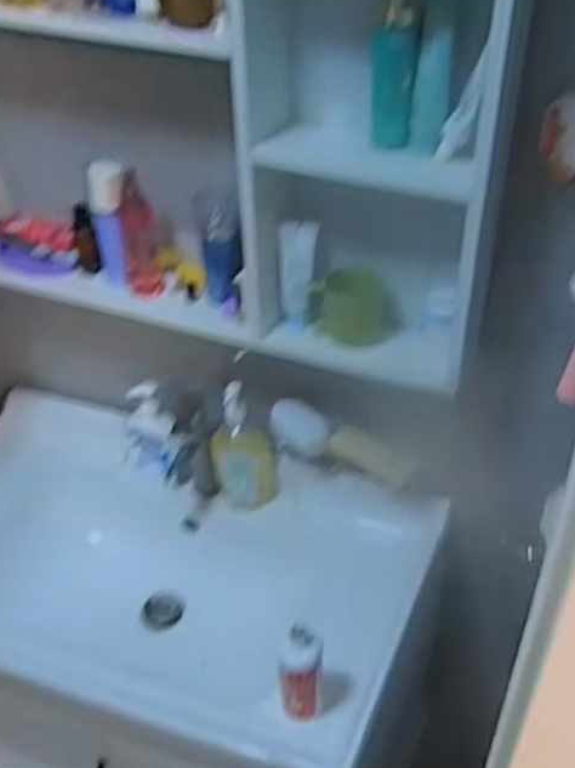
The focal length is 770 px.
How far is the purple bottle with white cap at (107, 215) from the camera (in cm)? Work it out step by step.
Edge pixels: (108, 160), (112, 282)
Real size ≈ 16.5 cm
Size in the image = √((112 − 108)² + (282 − 160)²) = 122 px
Distance = focal length × real size ÷ size in the image = 770 × 16.5 ÷ 122 = 104.1 cm
